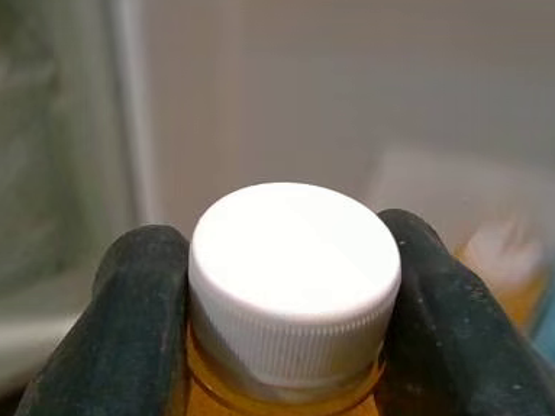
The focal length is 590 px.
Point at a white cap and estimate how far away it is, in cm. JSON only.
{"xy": [294, 267], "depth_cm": 7.5}
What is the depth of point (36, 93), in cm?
43.2
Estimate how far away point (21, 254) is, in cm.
53.4
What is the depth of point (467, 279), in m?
0.073
